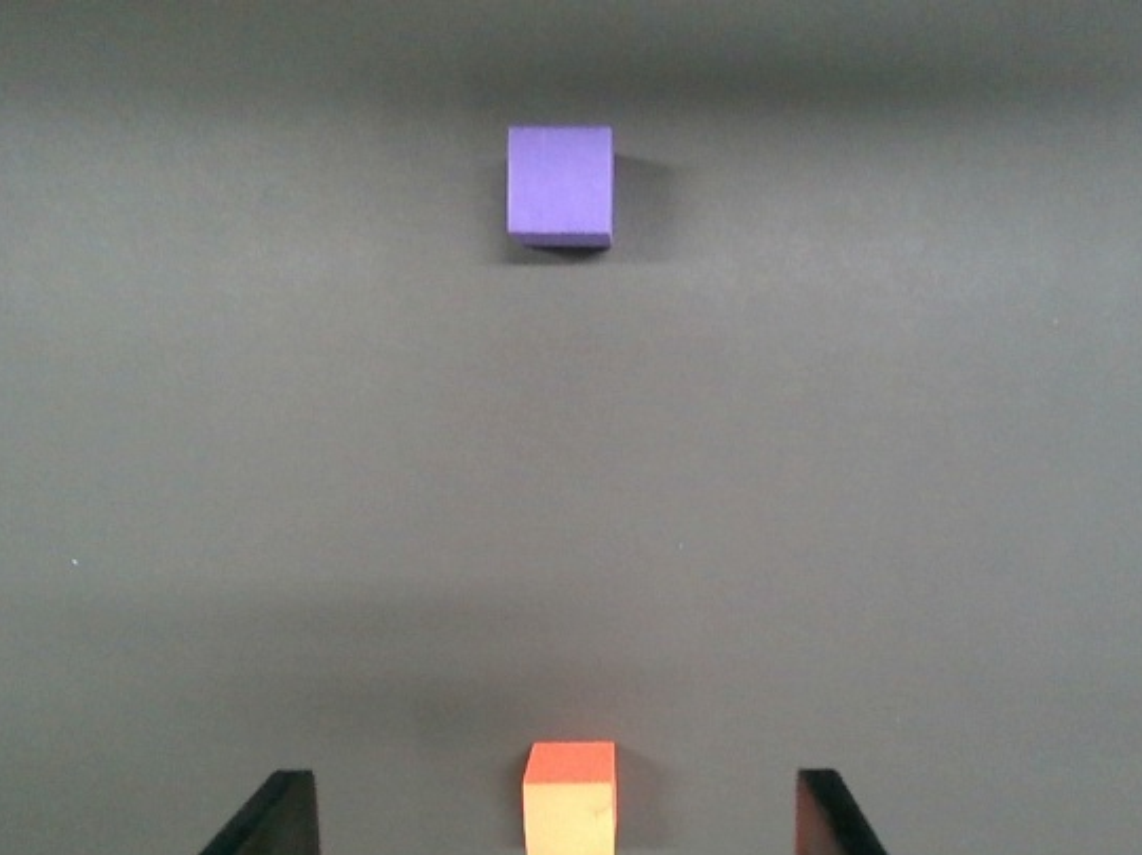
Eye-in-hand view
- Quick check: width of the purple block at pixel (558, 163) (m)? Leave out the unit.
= 0.062
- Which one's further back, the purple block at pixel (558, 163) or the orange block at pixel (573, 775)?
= orange block
